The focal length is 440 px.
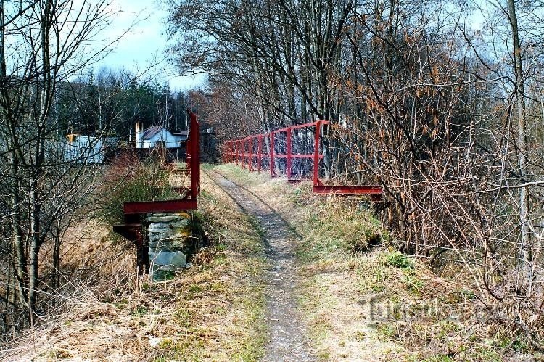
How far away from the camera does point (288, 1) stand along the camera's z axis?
12555 millimetres

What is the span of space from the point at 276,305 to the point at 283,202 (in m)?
5.80

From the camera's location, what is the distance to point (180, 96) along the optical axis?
53094 mm

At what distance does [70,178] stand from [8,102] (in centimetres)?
170

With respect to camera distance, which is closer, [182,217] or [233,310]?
[233,310]

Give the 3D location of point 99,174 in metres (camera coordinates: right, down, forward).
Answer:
(-3.39, -0.13, 8.54)

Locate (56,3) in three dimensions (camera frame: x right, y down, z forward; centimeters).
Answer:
(-290, -239, 586)

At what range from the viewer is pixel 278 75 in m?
15.4

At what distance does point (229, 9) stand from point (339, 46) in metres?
4.09

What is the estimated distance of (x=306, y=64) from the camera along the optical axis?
12422mm

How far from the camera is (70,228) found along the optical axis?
10.3 metres

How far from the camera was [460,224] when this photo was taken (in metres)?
5.86

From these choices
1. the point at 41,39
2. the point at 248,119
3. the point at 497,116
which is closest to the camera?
the point at 41,39

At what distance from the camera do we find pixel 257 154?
1767 cm

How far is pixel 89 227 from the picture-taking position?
33.3 feet

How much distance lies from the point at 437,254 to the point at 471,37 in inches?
141

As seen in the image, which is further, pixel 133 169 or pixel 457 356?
pixel 133 169

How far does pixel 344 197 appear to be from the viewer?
28.9 feet

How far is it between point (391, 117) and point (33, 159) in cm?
551

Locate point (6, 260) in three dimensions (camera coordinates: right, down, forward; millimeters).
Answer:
(-4139, 1234, 6801)

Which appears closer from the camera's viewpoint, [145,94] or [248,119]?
[145,94]

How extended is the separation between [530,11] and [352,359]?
25.0ft

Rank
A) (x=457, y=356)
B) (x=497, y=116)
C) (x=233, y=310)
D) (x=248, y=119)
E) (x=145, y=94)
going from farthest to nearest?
(x=248, y=119), (x=145, y=94), (x=497, y=116), (x=233, y=310), (x=457, y=356)
